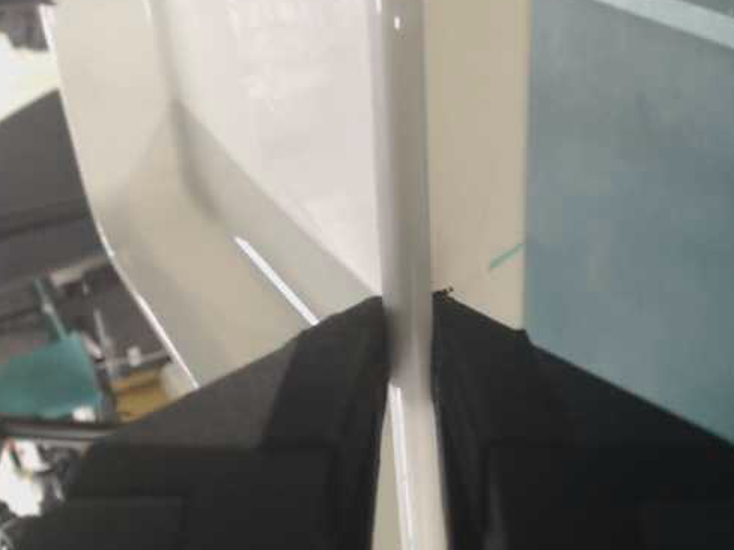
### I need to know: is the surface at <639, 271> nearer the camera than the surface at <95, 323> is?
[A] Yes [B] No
[A]

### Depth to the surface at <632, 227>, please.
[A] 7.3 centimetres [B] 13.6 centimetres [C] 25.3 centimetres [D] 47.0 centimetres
[D]

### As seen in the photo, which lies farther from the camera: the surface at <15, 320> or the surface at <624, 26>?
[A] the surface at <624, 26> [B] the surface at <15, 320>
[B]

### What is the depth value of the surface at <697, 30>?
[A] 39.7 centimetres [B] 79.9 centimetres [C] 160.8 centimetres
[A]

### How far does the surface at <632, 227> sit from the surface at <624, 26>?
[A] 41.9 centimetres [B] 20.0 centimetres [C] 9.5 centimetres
[C]

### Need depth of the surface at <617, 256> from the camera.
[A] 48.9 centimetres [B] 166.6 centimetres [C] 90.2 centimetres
[A]

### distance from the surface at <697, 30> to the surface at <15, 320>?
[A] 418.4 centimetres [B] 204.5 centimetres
[A]

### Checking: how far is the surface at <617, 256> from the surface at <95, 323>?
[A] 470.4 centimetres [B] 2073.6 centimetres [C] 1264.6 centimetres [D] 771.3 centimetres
[A]

